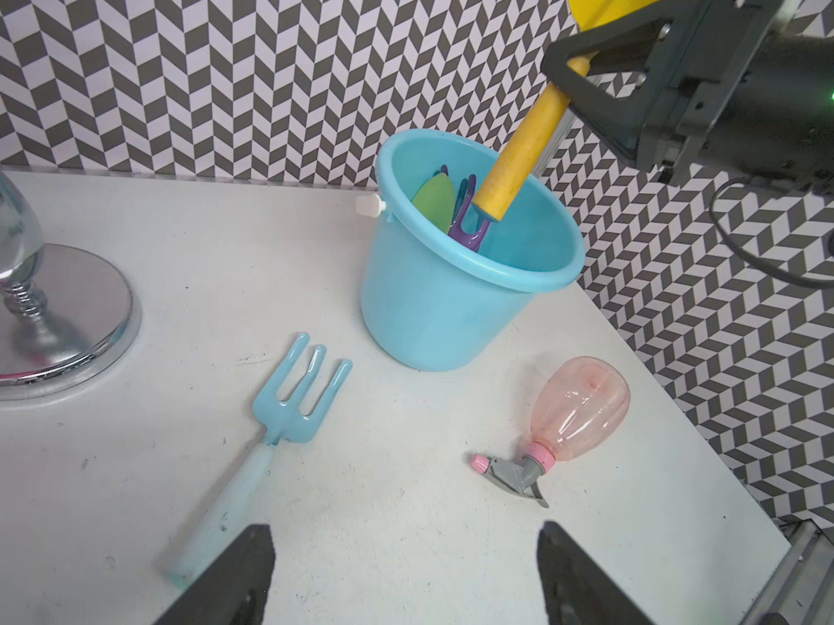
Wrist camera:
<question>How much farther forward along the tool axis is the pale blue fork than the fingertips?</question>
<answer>0.197 m</answer>
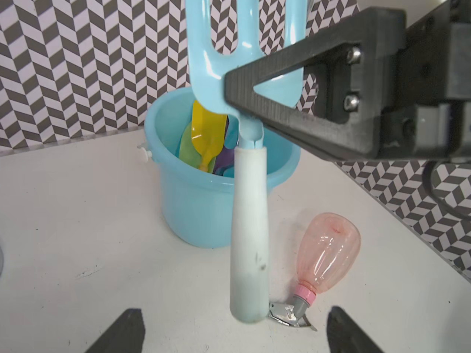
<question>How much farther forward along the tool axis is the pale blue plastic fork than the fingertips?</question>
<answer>0.085 m</answer>
